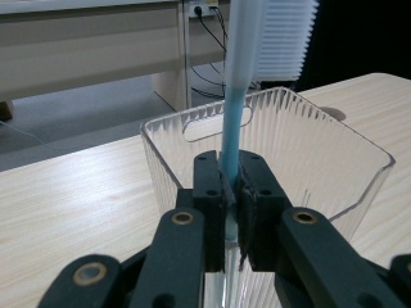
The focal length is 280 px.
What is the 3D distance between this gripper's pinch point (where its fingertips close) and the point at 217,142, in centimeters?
7.6

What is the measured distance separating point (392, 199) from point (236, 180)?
243mm

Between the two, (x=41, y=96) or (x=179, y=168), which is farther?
(x=41, y=96)

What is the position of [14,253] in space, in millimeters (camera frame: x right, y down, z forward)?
(-152, 79, 219)

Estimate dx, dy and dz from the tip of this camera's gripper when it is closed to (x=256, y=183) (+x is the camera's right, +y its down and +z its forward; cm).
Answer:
(0.6, 0.1, -2.9)

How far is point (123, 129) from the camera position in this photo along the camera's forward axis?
167.9cm

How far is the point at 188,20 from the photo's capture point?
1.407 meters

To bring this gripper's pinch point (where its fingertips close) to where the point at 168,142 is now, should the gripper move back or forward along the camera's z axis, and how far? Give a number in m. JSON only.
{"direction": "forward", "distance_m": 0.056}

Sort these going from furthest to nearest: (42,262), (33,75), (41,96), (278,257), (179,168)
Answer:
(41,96), (33,75), (42,262), (179,168), (278,257)

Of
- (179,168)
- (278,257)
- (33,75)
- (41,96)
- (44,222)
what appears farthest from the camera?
(41,96)

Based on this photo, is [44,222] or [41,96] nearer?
[44,222]

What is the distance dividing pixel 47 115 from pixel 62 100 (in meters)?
0.232

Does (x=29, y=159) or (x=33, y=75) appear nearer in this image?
(x=33, y=75)

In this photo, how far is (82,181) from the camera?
0.291 meters

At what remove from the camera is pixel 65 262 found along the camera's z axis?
0.698 ft

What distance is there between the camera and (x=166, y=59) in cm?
148.6

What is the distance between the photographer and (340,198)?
178mm

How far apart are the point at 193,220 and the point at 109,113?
1.911 metres

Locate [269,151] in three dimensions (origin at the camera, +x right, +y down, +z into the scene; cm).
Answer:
(4.9, -0.2, 21.6)

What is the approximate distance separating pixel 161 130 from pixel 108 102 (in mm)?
1990

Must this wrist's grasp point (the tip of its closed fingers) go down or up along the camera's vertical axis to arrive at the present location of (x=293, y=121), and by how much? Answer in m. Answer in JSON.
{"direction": "up", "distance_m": 0.030}

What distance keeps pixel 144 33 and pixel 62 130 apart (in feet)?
2.594

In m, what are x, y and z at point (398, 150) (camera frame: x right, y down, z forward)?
(0.233, -0.004, 0.334)

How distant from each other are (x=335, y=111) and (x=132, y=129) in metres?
1.408

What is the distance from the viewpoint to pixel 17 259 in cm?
21.4

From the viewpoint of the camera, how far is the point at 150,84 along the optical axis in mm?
2237

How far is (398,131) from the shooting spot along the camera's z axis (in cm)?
37.2
